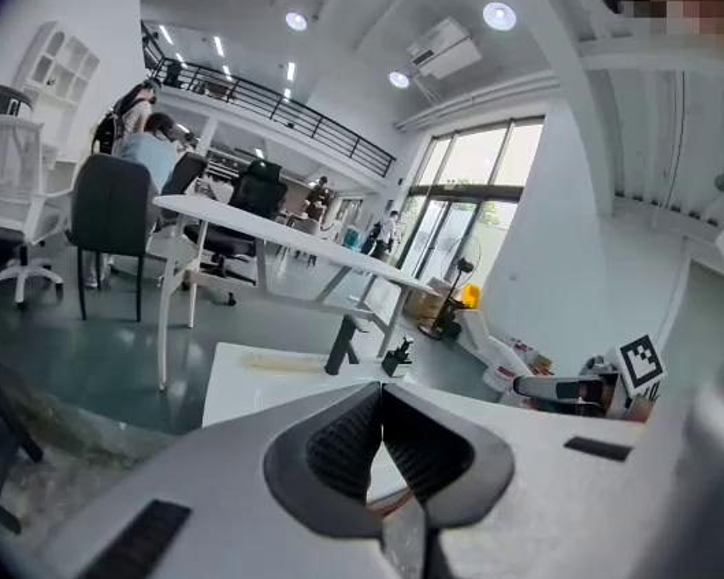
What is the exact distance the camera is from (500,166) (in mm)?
3119

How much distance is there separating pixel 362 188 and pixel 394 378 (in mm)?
6848

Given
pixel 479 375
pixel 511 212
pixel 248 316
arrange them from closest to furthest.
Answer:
pixel 248 316 < pixel 479 375 < pixel 511 212

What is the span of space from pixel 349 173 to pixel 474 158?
3386 mm

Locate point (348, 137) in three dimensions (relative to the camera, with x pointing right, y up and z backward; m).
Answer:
(-0.450, 4.393, -5.157)

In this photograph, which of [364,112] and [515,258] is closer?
[515,258]

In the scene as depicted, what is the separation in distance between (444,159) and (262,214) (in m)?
4.828

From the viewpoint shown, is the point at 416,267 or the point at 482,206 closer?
the point at 482,206

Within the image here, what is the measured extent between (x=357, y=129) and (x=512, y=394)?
6919mm

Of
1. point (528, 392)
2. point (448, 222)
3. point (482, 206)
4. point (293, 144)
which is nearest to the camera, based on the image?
point (528, 392)

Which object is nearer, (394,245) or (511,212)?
(511,212)

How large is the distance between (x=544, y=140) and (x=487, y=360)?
3587mm

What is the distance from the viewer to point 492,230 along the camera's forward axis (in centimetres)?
312.0

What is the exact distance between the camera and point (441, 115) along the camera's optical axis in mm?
4131

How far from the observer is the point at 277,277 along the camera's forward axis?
2409mm

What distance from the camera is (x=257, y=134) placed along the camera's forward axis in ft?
13.855

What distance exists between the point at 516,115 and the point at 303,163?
19.228ft

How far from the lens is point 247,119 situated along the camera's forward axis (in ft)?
12.817

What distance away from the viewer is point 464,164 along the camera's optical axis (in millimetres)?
3913

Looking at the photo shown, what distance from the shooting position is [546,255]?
2.080 meters

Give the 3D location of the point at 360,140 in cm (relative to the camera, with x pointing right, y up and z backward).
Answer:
(-9.3, 441.7, -530.5)

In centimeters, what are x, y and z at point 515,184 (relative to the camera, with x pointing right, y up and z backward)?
(266.0, 184.3, -281.8)

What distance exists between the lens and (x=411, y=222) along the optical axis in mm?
4981
